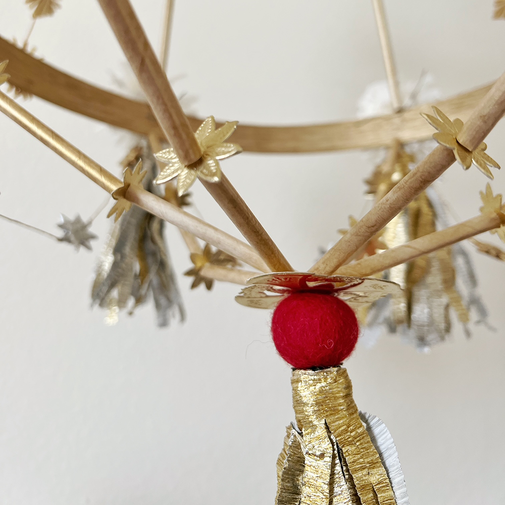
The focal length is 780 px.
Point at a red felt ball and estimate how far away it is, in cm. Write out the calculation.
Pixel: (314, 330)
Edge pixels: (271, 324), (357, 335)
Size in the image = sqrt((357 - 271)**2 + (335 - 324)**2) = 87 px
Real size ~ 2.2 cm
Depth = focal length * real size / size in the image = 780 * 2.2 / 87 = 19.7 cm
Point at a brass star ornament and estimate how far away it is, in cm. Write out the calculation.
Pixel: (313, 284)
Edge pixels: (235, 297), (400, 288)
Size in the image = sqrt((400 - 235)**2 + (297 - 288)**2) = 165 px
Real size ~ 4.4 cm
Depth = focal length * real size / size in the image = 780 * 4.4 / 165 = 20.8 cm
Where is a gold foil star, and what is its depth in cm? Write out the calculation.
Pixel: (207, 158)
Edge pixels: (156, 183), (237, 122)
Size in the image = sqrt((237 - 156)**2 + (183 - 122)**2) = 101 px
Real size ~ 2.2 cm
Depth = focal length * real size / size in the image = 780 * 2.2 / 101 = 17.0 cm
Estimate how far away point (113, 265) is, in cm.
26.5
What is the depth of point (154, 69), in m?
0.16
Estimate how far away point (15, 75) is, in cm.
24.5
